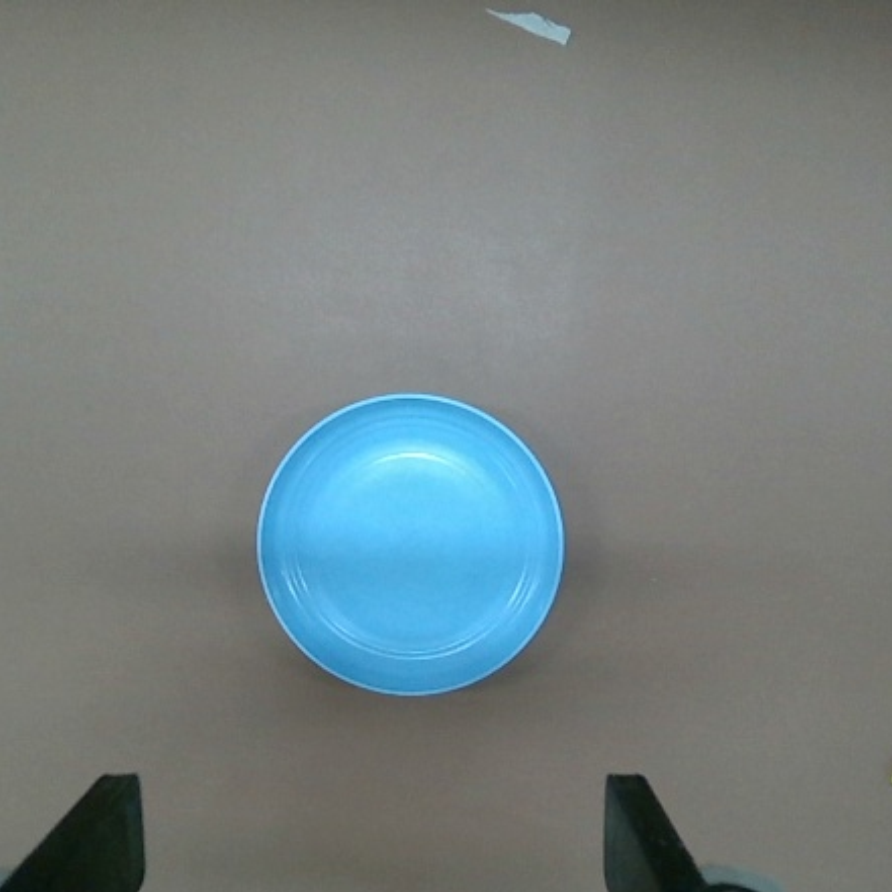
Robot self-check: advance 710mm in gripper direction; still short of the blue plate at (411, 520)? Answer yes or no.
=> no
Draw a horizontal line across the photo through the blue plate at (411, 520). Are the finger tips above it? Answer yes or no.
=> no
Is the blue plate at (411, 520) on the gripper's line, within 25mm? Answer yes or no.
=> yes
